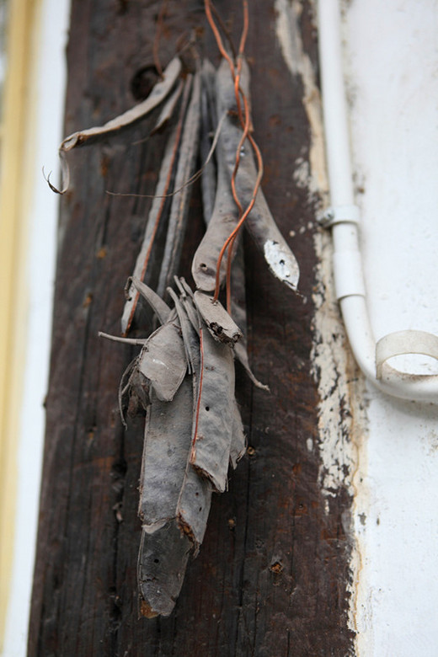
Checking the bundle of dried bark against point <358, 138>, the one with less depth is the bundle of dried bark.
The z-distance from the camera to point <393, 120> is 82.0 centimetres.
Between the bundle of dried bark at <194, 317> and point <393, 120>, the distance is 29.1 centimetres.
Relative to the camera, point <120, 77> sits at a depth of 91.7 centimetres.
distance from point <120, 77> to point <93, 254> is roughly 20.2 centimetres
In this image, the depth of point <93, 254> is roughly 86.4 centimetres.
